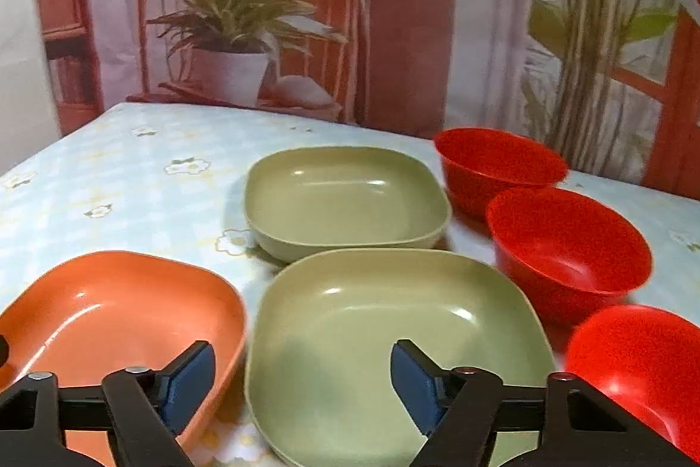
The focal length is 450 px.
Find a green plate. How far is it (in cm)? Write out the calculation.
Position in the image: (308, 200)
Endpoints: (245, 210), (441, 189)
Span in pixels = √((441 − 245)² + (210 − 189)²) = 197 px
Real span ≈ 15.1 cm
Depth = focal length × real span / span in pixels = 450 × 15.1 / 197 = 34.5 cm
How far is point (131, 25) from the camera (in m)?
0.690
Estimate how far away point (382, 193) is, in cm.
37.2
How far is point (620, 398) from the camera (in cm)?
18.6
